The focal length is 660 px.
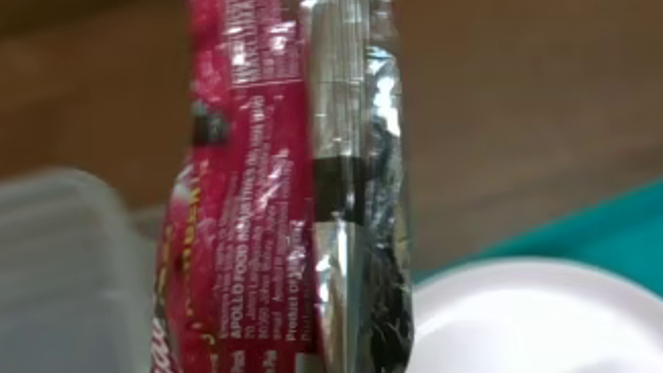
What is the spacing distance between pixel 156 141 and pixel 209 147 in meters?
0.248

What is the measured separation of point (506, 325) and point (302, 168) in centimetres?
21.2

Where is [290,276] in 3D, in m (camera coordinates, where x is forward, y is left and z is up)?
(0.101, 0.006, -0.014)

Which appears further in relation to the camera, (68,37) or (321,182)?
(68,37)

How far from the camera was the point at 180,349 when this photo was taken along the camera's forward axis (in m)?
0.112

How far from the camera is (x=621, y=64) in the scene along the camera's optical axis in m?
0.328

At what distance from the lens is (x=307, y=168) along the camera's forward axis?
0.103 metres

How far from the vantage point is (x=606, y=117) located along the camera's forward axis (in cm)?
32.0

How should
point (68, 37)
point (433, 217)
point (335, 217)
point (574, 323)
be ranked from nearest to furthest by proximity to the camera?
point (335, 217), point (574, 323), point (433, 217), point (68, 37)

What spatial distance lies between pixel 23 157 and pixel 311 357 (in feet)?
1.013

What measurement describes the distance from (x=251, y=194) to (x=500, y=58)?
0.851ft

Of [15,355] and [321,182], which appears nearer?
[321,182]

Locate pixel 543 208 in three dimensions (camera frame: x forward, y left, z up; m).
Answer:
(0.309, -0.099, -0.011)

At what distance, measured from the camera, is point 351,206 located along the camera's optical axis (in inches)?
3.94

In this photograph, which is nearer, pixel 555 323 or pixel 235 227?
pixel 235 227

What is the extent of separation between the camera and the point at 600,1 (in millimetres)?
341

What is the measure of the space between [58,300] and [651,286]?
281 millimetres

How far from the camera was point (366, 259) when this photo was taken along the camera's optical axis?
100 mm

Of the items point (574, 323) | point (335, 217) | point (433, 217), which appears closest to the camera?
point (335, 217)

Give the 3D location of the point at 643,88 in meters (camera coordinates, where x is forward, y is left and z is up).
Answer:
(0.323, -0.152, 0.047)

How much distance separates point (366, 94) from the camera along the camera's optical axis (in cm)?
10.6

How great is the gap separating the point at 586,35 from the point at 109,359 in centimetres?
28.4

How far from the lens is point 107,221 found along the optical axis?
226 mm
